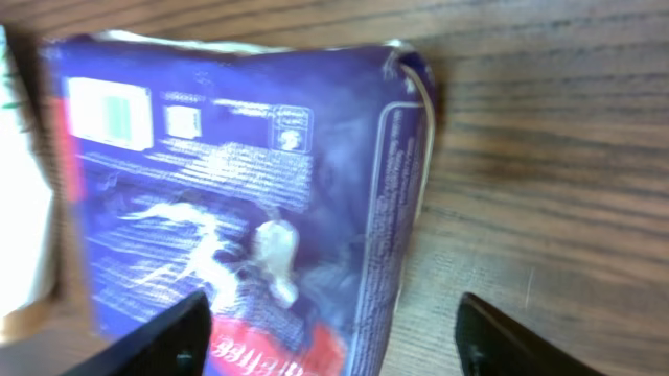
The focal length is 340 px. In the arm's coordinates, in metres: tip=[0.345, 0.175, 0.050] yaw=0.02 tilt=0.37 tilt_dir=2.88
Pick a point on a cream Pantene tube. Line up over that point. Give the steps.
Cream Pantene tube: pixel (26, 194)
Going straight down, the gripper lands at: (338, 298)
Error right in the image ≈ -0.229 m
Error up in the image ≈ -0.011 m (measured in the arm's xy plane; from this camera angle, the point appears above the landing spot)
Image right, in the arm's axes = (cos(yaw), sin(yaw)) = (cos(0.02), sin(0.02)) = (1.000, 0.020)
Image up, in the arm's axes = (-sin(yaw), cos(yaw)) = (-0.020, 1.000)
Move = error right × image right + error up × image up = -0.229 × (1.000, 0.020) + (-0.011) × (-0.020, 1.000) = (-0.229, -0.016) m
Target = tip + move = (0.345, 0.175) + (-0.229, -0.016) = (0.116, 0.159) m
Length of the move = √((-0.229)² + (-0.016)²) = 0.230 m
Already lined up (within 0.02 m)? 0.230 ≥ 0.02, so no
